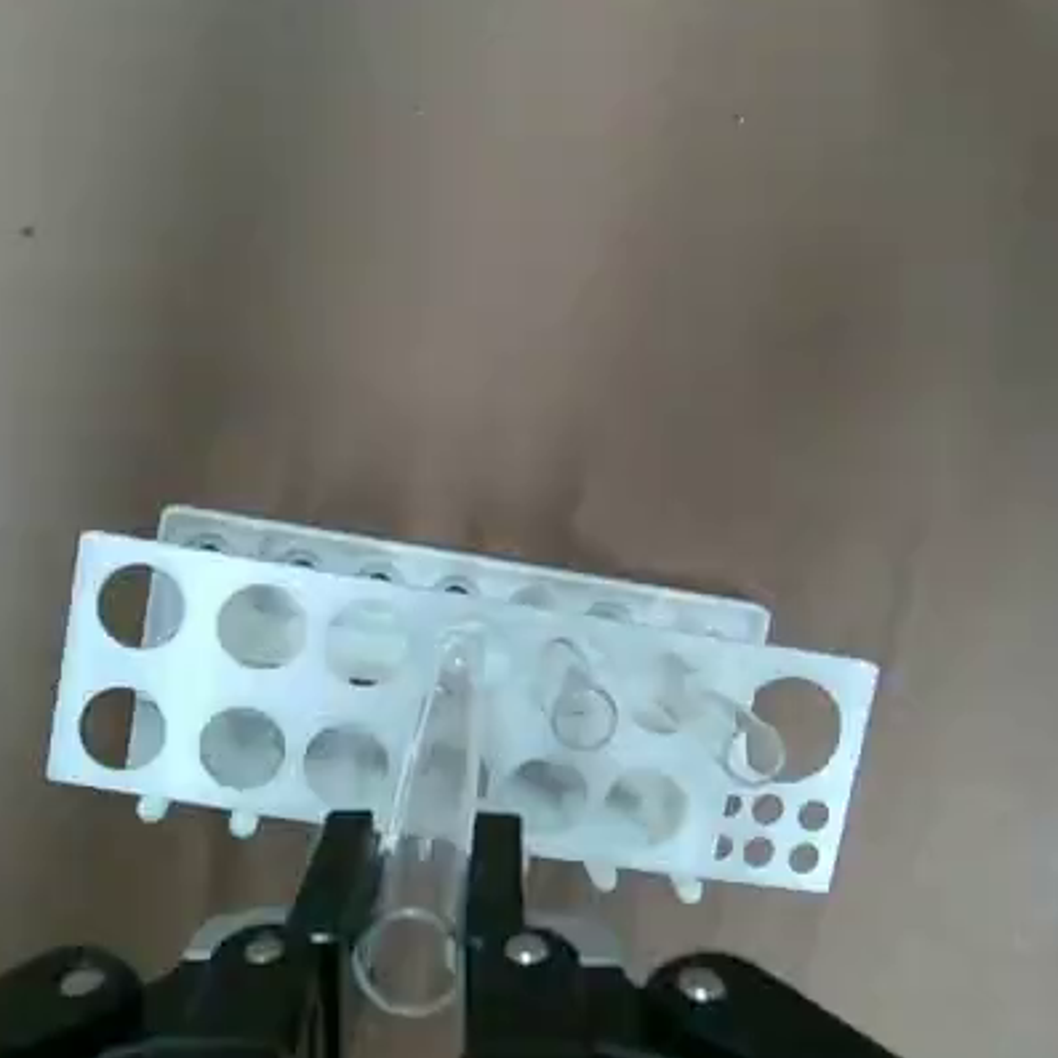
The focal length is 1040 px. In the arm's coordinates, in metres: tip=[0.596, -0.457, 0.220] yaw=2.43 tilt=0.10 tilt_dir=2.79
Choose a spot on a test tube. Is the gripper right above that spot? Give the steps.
Test tube: pixel (409, 944)
Where the gripper would land: (427, 869)
Error right in the picture ≈ -0.003 m
Error up in the picture ≈ 0.000 m
Picture right, in the arm's axes = (cos(yaw), sin(yaw)) = (cos(2.43), sin(2.43)) = (-0.757, 0.653)
Picture up, in the arm's axes = (-sin(yaw), cos(yaw)) = (-0.653, -0.757)
Move = error right × picture right + error up × picture up = -0.003 × (-0.757, 0.653) + 0.000 × (-0.653, -0.757) = (0.002, -0.002) m
Goal = tip + move = (0.596, -0.457) + (0.002, -0.002) = (0.598, -0.459) m
Distance to move = √(0.002² + (-0.002)²) = 0.003 m
Lined up (within 0.02 m)? 0.003 < 0.02, so yes
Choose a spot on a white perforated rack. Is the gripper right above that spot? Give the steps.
White perforated rack: pixel (278, 678)
Where the gripper would land: (427, 869)
Error right in the picture ≈ -0.037 m
Error up in the picture ≈ 0.001 m
Picture right, in the arm's axes = (cos(yaw), sin(yaw)) = (cos(2.43), sin(2.43)) = (-0.757, 0.653)
Picture up, in the arm's axes = (-sin(yaw), cos(yaw)) = (-0.653, -0.757)
Move = error right × picture right + error up × picture up = -0.037 × (-0.757, 0.653) + 0.001 × (-0.653, -0.757) = (0.027, -0.025) m
Goal = tip + move = (0.596, -0.457) + (0.027, -0.025) = (0.623, -0.482) m
Distance to move = √(0.027² + (-0.025)²) = 0.037 m
Lined up (within 0.02 m)? 0.037 ≥ 0.02, so no
